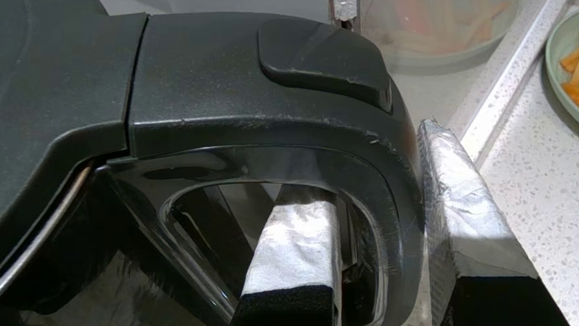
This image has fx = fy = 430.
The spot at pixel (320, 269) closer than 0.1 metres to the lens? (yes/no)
yes
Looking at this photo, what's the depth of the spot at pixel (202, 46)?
0.094 metres
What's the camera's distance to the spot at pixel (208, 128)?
0.083 metres
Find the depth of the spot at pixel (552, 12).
0.351 metres
